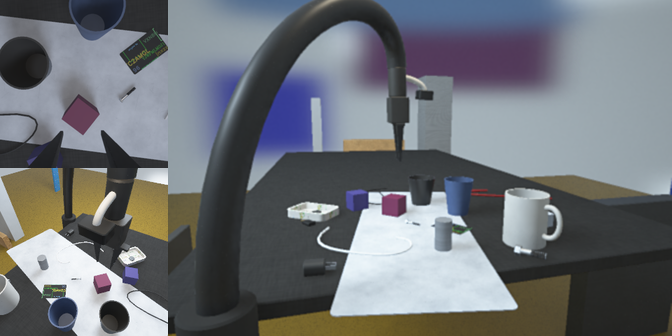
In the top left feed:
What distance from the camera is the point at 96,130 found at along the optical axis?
308 mm

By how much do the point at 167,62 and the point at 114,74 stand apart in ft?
0.358

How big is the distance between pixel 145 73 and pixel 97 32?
15.5 centimetres

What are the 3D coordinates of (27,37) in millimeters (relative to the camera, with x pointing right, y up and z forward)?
(-87, 70, 214)

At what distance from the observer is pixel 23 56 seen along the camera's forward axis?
0.887 ft

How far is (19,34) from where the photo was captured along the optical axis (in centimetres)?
29.1

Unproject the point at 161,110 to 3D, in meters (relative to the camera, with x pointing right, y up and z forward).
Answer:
(0.162, -0.056, 0.307)

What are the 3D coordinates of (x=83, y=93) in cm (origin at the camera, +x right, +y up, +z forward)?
(-0.2, -2.0, 30.1)

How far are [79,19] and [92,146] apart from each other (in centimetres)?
26.0

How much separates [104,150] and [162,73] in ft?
0.666

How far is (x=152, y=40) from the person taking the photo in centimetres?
29.5

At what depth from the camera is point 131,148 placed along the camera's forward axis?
0.311m

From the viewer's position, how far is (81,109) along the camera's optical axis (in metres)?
0.254

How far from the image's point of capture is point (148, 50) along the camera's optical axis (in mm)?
297

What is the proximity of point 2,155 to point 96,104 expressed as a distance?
23.7cm

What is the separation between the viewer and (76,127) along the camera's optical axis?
0.841 feet

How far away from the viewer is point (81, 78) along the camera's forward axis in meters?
0.299
